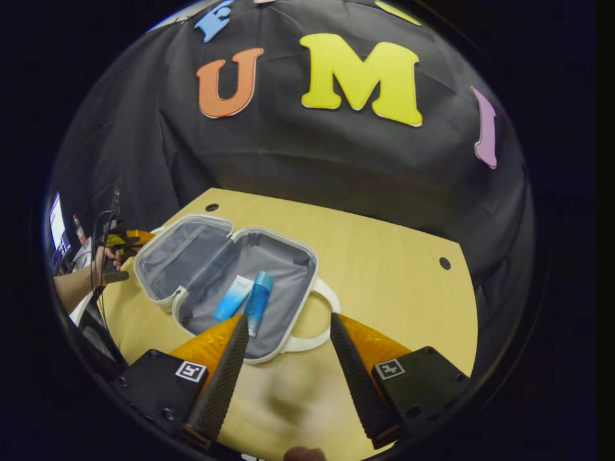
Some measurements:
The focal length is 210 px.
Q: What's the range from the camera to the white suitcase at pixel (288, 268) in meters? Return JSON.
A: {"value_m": 0.447}
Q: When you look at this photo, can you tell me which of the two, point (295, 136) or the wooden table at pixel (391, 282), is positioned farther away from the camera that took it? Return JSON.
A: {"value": "point (295, 136)"}
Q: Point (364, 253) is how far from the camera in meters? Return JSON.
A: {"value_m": 0.563}
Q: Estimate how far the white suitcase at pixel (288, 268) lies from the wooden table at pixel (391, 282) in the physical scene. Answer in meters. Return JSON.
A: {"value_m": 0.257}
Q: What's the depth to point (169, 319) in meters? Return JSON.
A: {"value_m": 0.350}
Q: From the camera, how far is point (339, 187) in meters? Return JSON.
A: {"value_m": 0.728}
